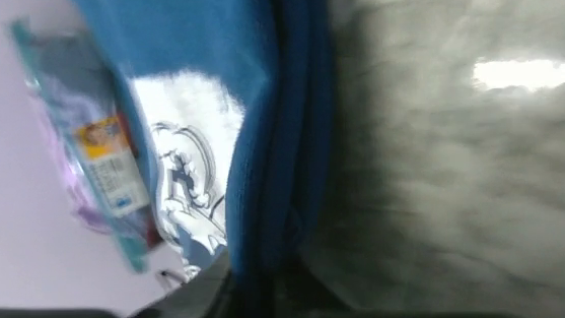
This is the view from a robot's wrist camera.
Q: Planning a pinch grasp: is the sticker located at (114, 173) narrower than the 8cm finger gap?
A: Yes
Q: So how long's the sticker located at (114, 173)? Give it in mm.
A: Roughly 124mm.
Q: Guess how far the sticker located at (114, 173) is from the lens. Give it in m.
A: Roughly 0.494m.
